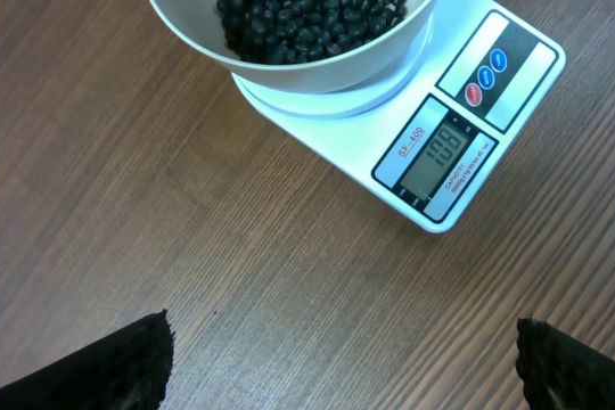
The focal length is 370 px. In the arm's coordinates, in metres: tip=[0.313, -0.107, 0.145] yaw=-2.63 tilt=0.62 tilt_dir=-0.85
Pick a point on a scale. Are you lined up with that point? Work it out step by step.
Scale: pixel (416, 130)
Going straight down, the gripper lands at: (385, 291)
Offset right in the picture: about 0.022 m
Offset up in the picture: about 0.104 m
Picture right, in the arm's axes = (cos(yaw), sin(yaw)) = (cos(-2.63), sin(-2.63)) = (-0.872, -0.490)
Picture up, in the arm's axes = (-sin(yaw), cos(yaw)) = (0.490, -0.872)
Move = offset right * picture right + offset up * picture up = 0.022 * (-0.872, -0.490) + 0.104 * (0.490, -0.872) = (0.032, -0.101) m
Goal = tip + move = (0.313, -0.107) + (0.032, -0.101) = (0.345, -0.208) m
Length of the move = sqrt(0.032^2 + (-0.101)^2) = 0.106 m
Lined up (within 0.02 m)? 0.106 >= 0.02, so no
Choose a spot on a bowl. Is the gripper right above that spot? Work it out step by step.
Bowl: pixel (325, 75)
Going straight down, the gripper lands at: (385, 291)
Offset right in the picture: about -0.024 m
Offset up in the picture: about 0.109 m
Picture right, in the arm's axes = (cos(yaw), sin(yaw)) = (cos(-2.63), sin(-2.63)) = (-0.872, -0.490)
Picture up, in the arm's axes = (-sin(yaw), cos(yaw)) = (0.490, -0.872)
Move = offset right * picture right + offset up * picture up = -0.024 * (-0.872, -0.490) + 0.109 * (0.490, -0.872) = (0.074, -0.083) m
Goal = tip + move = (0.313, -0.107) + (0.074, -0.083) = (0.387, -0.190) m
Length of the move = sqrt(0.074^2 + (-0.083)^2) = 0.111 m
Lined up (within 0.02 m)? 0.111 >= 0.02, so no
